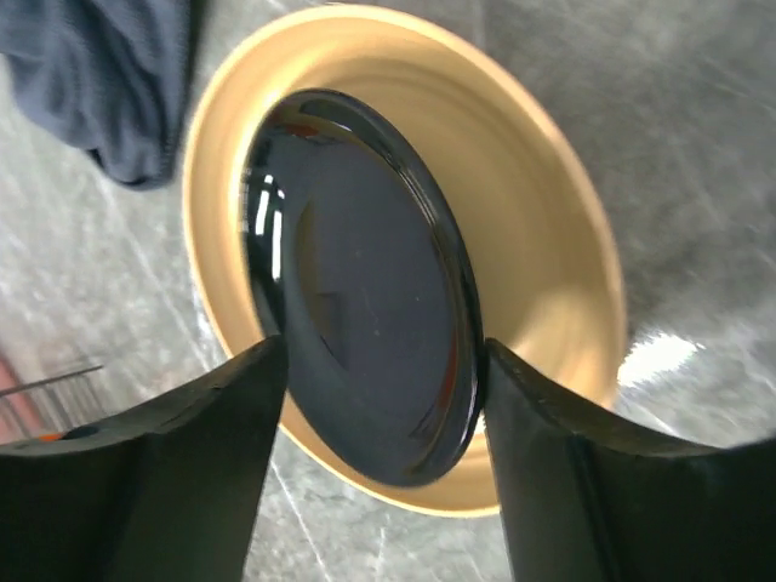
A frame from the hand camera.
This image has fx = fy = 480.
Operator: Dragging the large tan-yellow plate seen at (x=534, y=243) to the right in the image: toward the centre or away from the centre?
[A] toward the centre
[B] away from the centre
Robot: [B] away from the centre
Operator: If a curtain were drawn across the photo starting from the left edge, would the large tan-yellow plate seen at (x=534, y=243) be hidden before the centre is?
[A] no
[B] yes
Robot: [A] no
